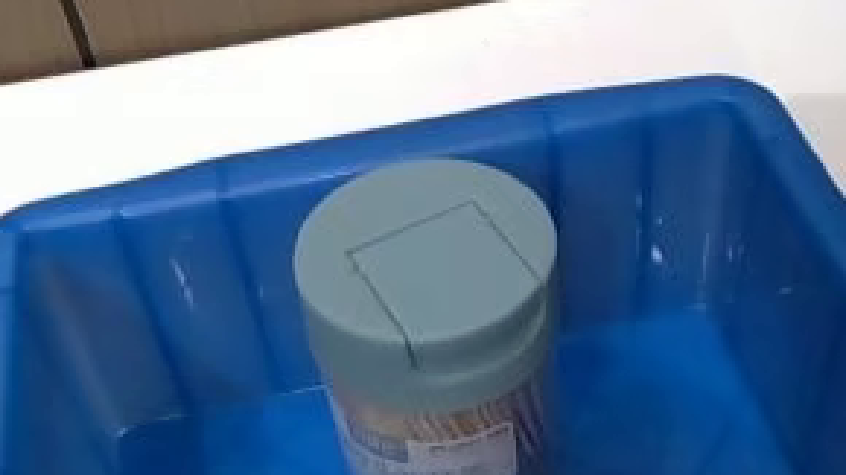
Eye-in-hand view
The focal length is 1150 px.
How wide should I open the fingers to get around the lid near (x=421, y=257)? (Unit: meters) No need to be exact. ~0.04m
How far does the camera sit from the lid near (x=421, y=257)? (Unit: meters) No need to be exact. ~0.21m
